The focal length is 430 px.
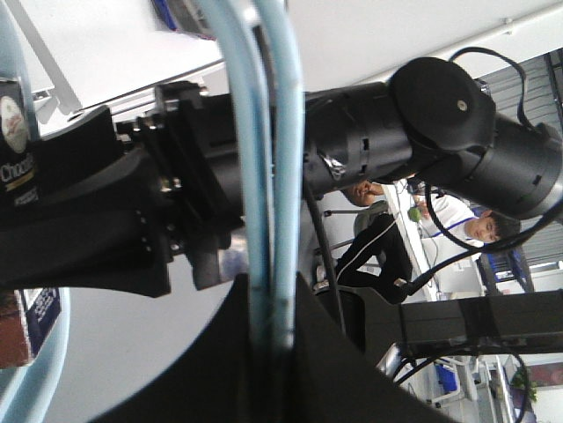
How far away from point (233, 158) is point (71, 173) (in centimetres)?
8.7

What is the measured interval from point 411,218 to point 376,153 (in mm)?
1935

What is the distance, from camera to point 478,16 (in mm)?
1144

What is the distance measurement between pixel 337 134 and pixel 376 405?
183mm

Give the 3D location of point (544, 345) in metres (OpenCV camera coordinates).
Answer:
(0.249, 0.139, 0.395)

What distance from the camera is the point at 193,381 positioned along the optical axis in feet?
0.238

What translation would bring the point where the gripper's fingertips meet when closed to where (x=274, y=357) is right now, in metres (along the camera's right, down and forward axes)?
(0.000, 0.005, -0.027)

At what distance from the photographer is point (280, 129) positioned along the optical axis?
0.088 meters

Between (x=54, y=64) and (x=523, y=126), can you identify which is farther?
(x=54, y=64)

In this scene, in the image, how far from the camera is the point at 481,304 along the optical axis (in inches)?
16.59

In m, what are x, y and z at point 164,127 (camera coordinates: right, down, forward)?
(-0.049, -0.030, 0.199)

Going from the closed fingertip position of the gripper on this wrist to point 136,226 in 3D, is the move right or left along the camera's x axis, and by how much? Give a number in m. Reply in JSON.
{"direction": "left", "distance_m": 0.053}

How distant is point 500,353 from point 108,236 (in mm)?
395

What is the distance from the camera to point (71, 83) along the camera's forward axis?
1.504ft

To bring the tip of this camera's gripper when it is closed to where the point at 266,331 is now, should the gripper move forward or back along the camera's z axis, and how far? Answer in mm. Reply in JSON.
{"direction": "back", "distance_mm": 25}

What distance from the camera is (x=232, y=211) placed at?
19.1cm

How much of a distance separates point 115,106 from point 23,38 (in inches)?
4.47

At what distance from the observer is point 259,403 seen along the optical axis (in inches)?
3.45

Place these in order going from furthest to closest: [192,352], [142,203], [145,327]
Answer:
[145,327] → [142,203] → [192,352]

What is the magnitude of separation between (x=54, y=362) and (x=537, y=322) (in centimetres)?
39.1

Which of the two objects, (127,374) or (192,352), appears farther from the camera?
(127,374)

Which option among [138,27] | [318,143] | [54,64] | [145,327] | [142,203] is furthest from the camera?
[145,327]

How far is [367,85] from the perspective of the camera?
0.262 m

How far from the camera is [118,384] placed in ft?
4.022

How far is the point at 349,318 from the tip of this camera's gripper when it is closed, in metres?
0.367

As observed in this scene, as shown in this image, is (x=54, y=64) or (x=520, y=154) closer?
(x=520, y=154)

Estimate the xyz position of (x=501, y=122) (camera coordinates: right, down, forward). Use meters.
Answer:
(0.148, -0.045, 0.279)
